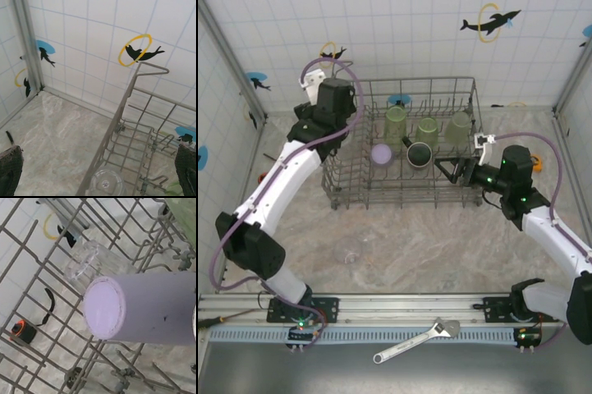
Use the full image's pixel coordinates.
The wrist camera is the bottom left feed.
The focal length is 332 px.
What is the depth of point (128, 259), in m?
0.632
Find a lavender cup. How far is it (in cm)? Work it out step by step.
Location: (147, 308)
Opposite edges: (143, 342), (147, 272)
Size in the image = √((147 − 143)² + (342 − 272)²) = 70 px
Physical size ≈ 6.6 cm
Depth = focal length × physical size / size in the image = 332 × 6.6 / 70 = 31.3 cm
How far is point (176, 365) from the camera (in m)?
0.405
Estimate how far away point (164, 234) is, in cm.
52.9
